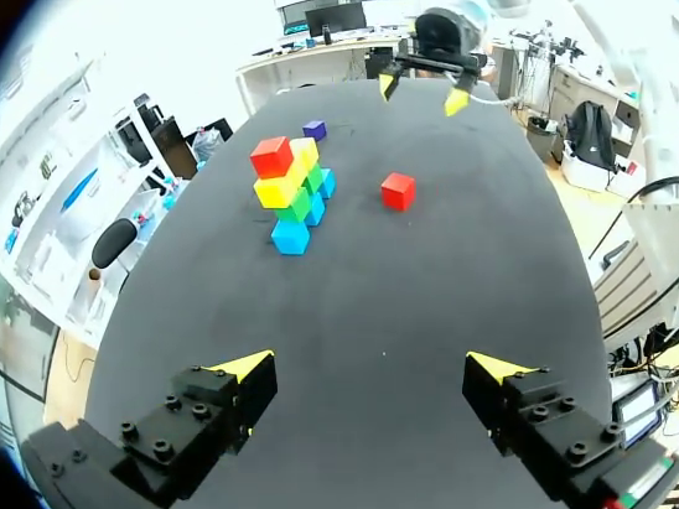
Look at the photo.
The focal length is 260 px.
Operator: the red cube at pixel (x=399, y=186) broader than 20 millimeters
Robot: yes
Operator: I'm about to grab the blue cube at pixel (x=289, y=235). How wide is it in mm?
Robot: about 43 millimeters
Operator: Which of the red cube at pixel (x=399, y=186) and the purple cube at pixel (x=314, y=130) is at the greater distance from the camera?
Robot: the purple cube
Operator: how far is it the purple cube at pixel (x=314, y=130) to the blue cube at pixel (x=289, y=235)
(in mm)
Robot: about 266 millimeters
